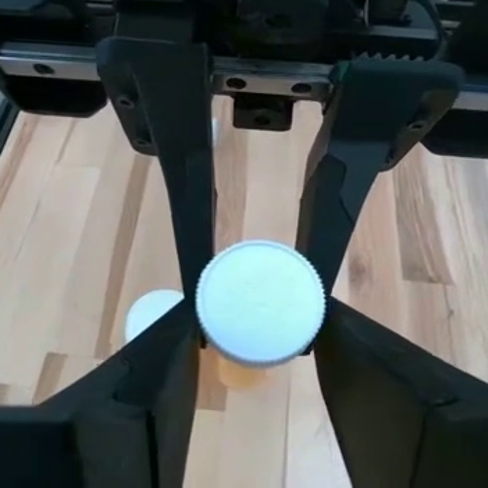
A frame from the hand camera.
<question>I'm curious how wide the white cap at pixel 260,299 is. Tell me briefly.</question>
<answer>26 mm</answer>
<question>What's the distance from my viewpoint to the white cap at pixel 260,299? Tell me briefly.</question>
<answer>About 91 mm.</answer>
